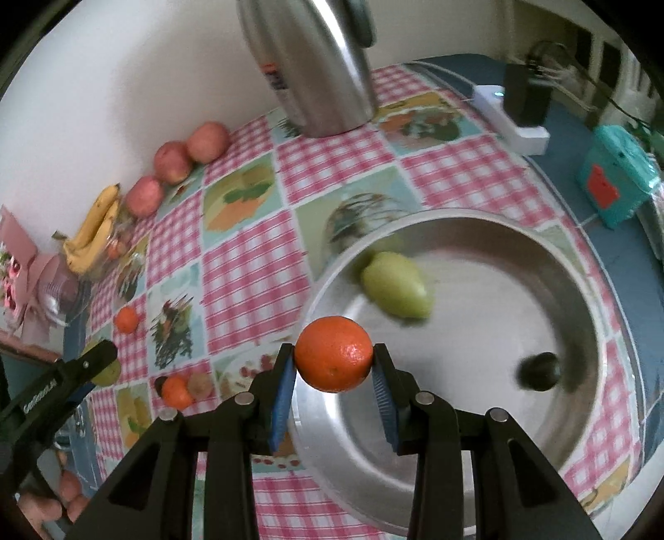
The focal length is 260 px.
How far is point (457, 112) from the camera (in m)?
0.227
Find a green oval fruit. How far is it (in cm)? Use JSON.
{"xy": [393, 280], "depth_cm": 15.8}
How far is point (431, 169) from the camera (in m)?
0.212
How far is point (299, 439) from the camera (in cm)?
14.2
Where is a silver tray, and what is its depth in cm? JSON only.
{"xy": [510, 298], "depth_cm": 15.5}
